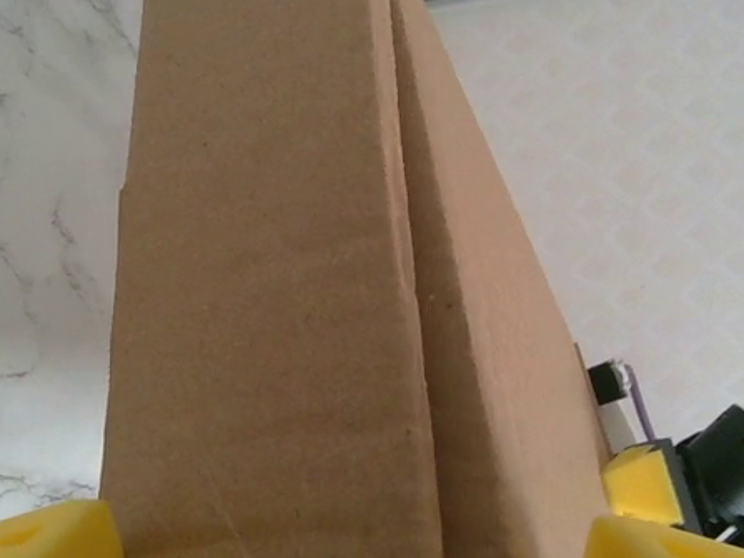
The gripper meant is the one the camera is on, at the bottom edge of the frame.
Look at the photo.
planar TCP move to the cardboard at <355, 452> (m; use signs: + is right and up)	(0.00, 0.02)
